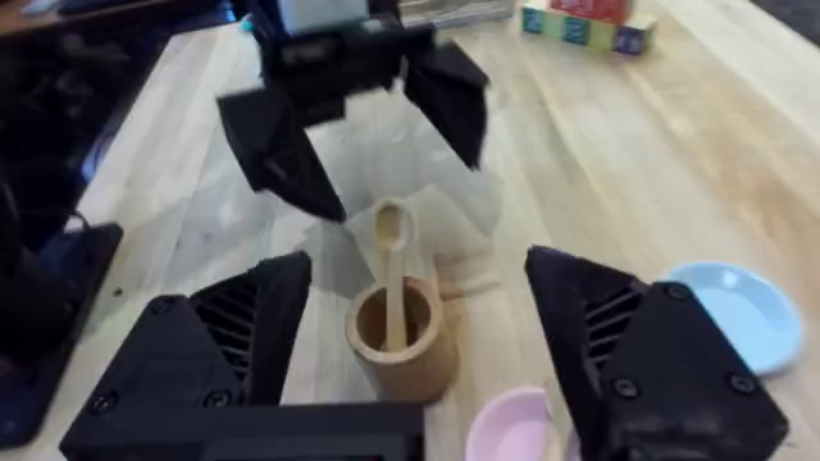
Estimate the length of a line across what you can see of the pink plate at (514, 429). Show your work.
Actual size ≈ 4.4 cm
Edge pixels: (473, 423), (550, 423)
Apparent size = 550 − 473 = 77 px
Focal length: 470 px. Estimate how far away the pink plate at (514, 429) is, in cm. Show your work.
Distance from the camera = focal length × actual size ÷ apparent size = 470 × 4.4 ÷ 77 = 26.9 cm
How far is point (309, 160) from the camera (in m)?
0.280
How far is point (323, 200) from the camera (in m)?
0.274
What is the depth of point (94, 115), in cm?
245.5
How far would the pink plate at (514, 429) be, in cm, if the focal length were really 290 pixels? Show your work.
Distance from the camera = focal length × actual size ÷ apparent size = 290 × 4.4 ÷ 77 = 16.6 cm
